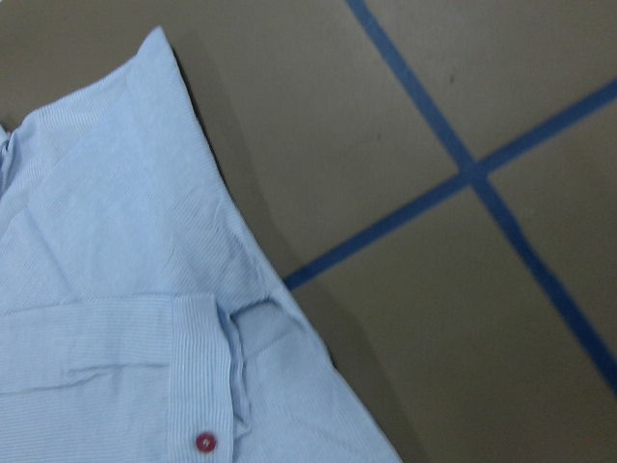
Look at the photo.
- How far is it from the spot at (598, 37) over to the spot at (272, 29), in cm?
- 20.7cm
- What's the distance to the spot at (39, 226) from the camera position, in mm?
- 372mm
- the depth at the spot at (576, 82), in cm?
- 24.9cm
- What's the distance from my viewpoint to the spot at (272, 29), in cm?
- 32.5cm
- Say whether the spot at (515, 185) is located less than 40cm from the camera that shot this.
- Yep
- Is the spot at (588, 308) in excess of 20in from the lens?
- Nope
